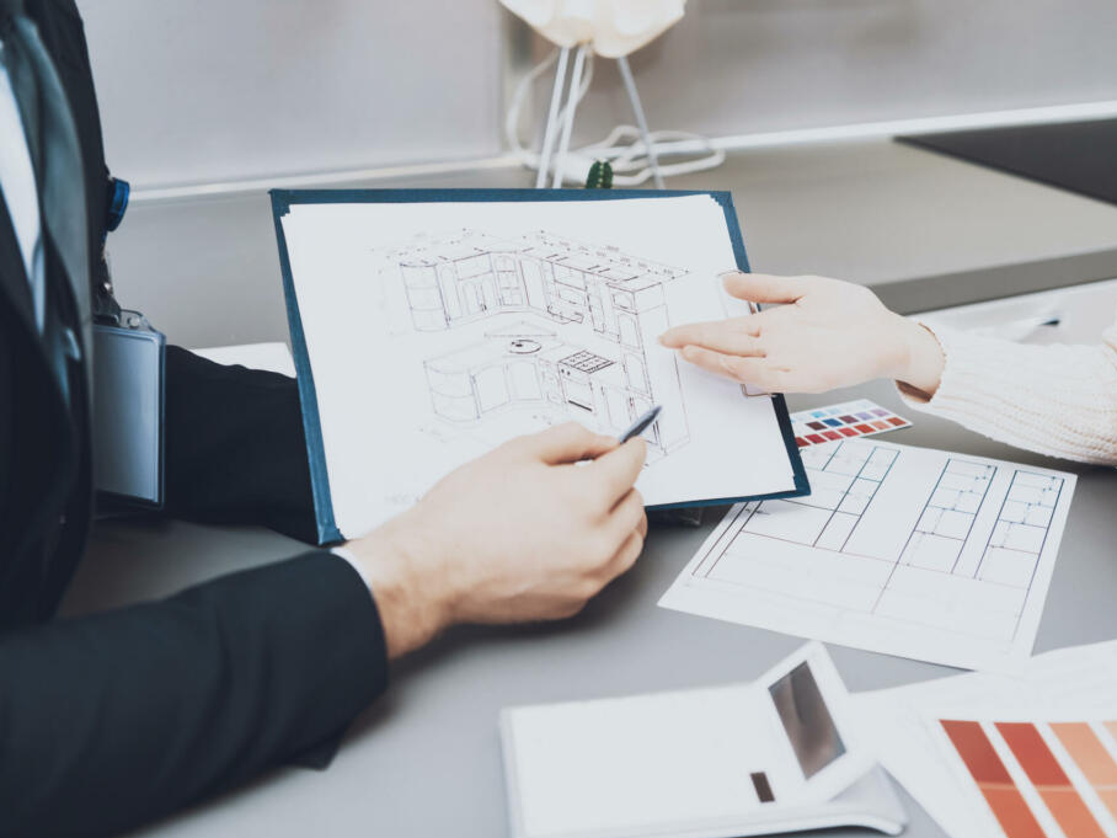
Prompt: i need the depth for the white drawing paper at <517, 343>
I need it in mm. No need to be exact.
Response: Approx. 981 millimetres.

Prompt: Check the photo: how much farther is the spot at <613, 243> than the spot at <1116, 703> (mm)? No need to be exact.
Response: Approx. 172 millimetres.

Prompt: Judging from the image, how far is the white drawing paper at <517, 343> from the spot at <613, 243> (mm)? No need to be exact.
Response: Approx. 102 millimetres.

Prompt: Estimate depth: the spot at <764, 618>. I need it in mm. No need to be exact.
Response: Approx. 914 millimetres.

Prompt: Compute the depth of the spot at <685, 710> in camera coordinates. I need it in mm. No need to be exact.
Response: Approx. 828 millimetres.

Prompt: How far off is the spot at <1116, 703> from the spot at <685, 710> (mm)? No need to be exact.
Response: Approx. 238 millimetres.

